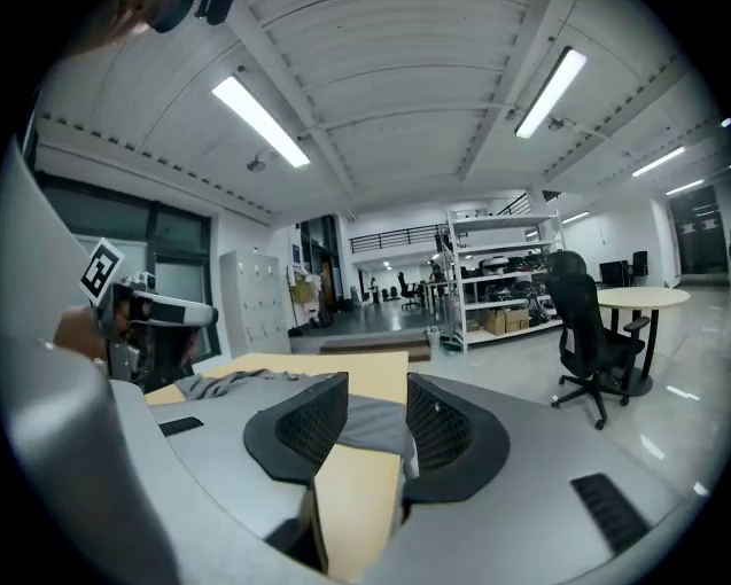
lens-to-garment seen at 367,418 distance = 0.36 m
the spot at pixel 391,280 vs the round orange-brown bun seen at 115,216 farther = Not in this picture
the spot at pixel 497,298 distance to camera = 2.08 m
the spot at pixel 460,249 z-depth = 2.10 m
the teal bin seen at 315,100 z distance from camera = Not found
